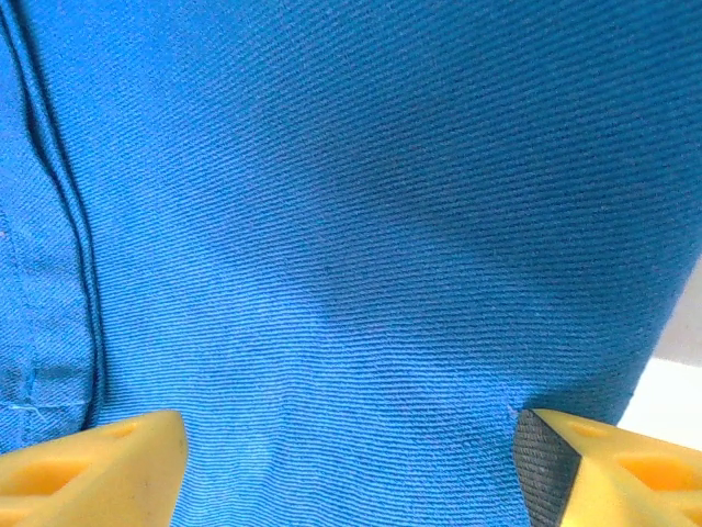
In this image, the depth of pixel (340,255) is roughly 11cm.
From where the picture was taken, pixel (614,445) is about 7cm away.
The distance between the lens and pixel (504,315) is 9cm.
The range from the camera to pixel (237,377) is 13cm.
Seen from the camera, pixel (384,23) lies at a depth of 9cm.
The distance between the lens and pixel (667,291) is 9cm.
